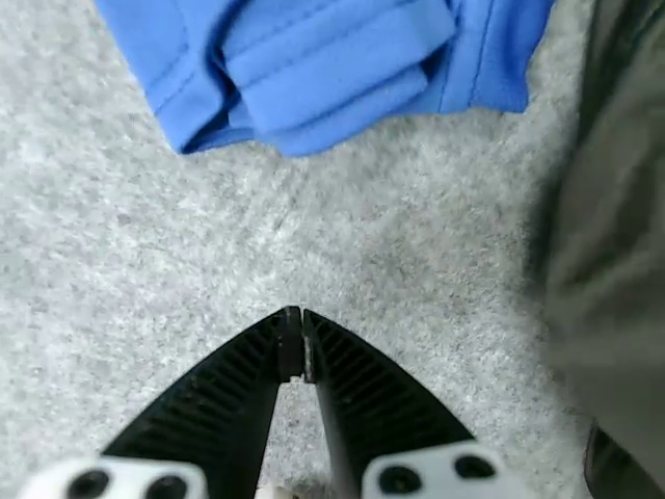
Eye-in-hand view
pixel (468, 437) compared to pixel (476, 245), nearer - pixel (468, 437)
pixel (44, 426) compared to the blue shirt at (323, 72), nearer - the blue shirt at (323, 72)
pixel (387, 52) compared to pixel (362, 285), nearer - pixel (387, 52)
